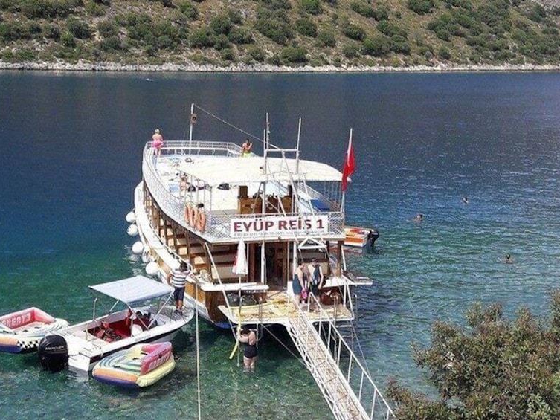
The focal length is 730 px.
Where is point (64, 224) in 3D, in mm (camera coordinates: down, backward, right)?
(977, -50958, -14906)

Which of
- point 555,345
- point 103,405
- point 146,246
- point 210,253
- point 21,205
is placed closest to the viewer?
point 555,345

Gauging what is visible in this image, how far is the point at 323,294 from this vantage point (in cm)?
3190

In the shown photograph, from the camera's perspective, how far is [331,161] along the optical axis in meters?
77.8

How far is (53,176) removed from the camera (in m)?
66.1

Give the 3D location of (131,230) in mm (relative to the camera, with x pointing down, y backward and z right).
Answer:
(1315, -46488, -9388)

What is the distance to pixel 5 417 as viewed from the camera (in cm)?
2608

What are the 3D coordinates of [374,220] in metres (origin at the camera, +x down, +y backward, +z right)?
(0.78, -55.01, 7.08)

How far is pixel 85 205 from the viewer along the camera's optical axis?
56.1 metres

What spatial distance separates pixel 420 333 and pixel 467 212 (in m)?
25.7

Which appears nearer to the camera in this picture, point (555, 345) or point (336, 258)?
point (555, 345)

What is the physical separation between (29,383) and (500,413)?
62.0 ft

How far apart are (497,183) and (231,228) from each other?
148ft

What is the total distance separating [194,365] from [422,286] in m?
15.6

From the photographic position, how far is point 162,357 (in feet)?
94.2

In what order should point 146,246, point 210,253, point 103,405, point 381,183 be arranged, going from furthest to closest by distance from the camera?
point 381,183
point 146,246
point 210,253
point 103,405

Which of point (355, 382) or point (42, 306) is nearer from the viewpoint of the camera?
point (355, 382)

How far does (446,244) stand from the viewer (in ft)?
159

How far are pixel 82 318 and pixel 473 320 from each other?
20.7 m

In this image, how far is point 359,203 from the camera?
198 ft

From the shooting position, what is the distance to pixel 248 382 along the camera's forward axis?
95.7 ft

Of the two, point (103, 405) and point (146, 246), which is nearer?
point (103, 405)

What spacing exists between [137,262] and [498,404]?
2980cm
